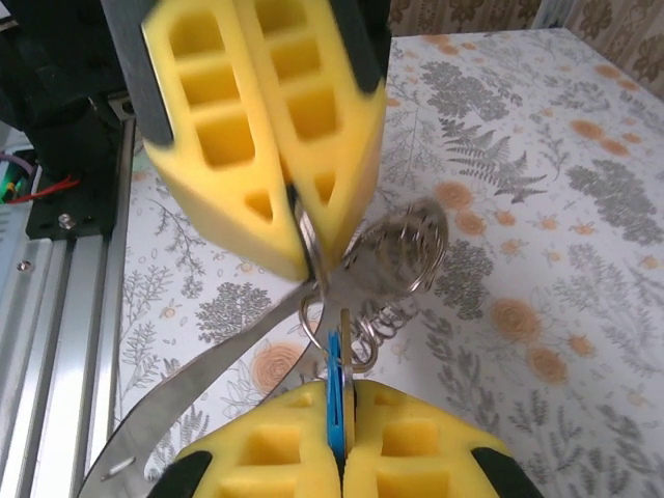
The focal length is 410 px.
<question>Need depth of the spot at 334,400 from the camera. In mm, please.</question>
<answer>~71 mm</answer>
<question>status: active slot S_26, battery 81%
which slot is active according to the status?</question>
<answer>slot S_26</answer>
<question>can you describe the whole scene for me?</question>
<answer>two pairs of yellow gripper fingers reach in over a white surface with a grey and orange floral pattern. between them are some metal rings, a thin blue piece and a shiny metal utensil with a slotted head. metal rails and some dark hardware run along the left side.</answer>
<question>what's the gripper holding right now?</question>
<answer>the lower yellow jaws are pinching a thin blue piece and a flat metal piece next to it, with metal rings close by.</answer>
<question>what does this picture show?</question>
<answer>yellow gripper fingers working with small metal and blue items above a floral-patterned surface, with a shiny slotted utensil behind them.</answer>
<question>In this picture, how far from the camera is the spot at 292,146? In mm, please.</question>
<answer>~82 mm</answer>
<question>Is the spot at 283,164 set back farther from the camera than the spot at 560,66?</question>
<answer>no</answer>
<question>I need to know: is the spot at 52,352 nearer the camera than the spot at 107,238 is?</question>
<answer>yes</answer>
